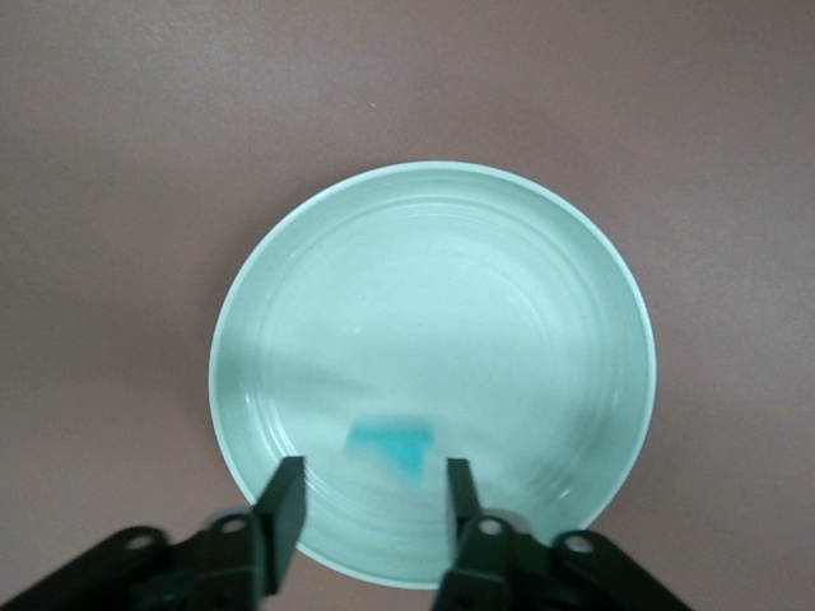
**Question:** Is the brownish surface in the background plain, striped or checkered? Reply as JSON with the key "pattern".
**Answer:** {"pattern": "plain"}

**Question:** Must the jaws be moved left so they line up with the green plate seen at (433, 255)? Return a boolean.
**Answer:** false

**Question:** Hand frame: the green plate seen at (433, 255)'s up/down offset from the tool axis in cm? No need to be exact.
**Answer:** 8 up

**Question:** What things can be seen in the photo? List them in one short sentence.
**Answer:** There is a pale green plate, a blurry bright blue shape over it, two black gripper fingers and a plain brownish surface.

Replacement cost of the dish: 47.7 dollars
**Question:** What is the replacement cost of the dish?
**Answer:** 47.7 dollars

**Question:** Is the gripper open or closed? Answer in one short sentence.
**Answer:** The gripper is open, with a gap between its two fingers.

